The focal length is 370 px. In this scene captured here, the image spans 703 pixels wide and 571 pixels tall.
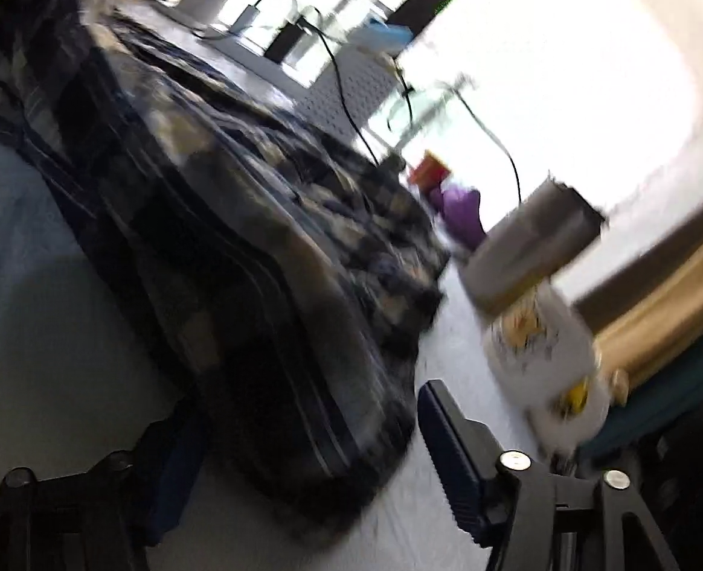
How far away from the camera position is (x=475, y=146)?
1.938 metres

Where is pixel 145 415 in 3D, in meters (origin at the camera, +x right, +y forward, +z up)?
(-0.062, 0.095, -0.040)

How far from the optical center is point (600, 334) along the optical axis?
563 mm

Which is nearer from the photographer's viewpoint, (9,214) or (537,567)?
(537,567)

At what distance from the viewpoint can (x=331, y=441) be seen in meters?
0.095

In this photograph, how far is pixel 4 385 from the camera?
0.067 meters

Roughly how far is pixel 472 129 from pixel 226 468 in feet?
7.020

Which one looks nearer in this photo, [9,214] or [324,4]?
[9,214]

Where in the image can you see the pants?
(231, 216)

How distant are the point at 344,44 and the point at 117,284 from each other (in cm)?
42.7

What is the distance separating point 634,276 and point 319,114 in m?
0.604

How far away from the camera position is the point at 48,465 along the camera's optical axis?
2.55 inches

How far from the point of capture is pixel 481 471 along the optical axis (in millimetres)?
74

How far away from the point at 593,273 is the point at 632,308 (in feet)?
0.484

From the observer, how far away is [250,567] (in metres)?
0.083

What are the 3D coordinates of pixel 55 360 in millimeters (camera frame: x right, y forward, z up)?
(-88, 84, -23)

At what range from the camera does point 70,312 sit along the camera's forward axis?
0.317 feet

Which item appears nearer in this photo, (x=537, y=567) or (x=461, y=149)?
(x=537, y=567)
